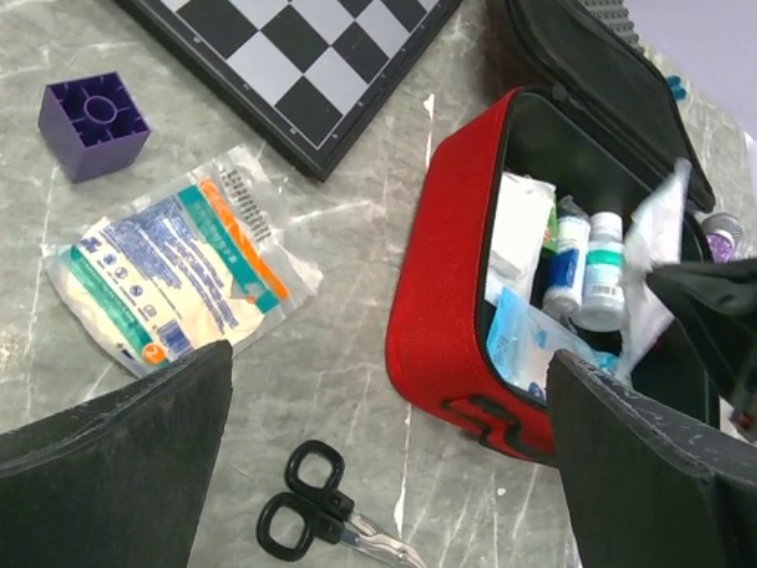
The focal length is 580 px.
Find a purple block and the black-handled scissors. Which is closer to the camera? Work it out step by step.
Purple block: at (93, 126), depth ≈ 25.7 cm
Black-handled scissors: at (326, 512), depth ≈ 31.5 cm
Compare the depths: 25.7 < 31.5
Closer: purple block
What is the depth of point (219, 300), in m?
0.31
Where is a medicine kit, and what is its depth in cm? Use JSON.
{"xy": [601, 133], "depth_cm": 43.5}
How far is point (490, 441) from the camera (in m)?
0.36
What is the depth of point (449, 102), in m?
0.47
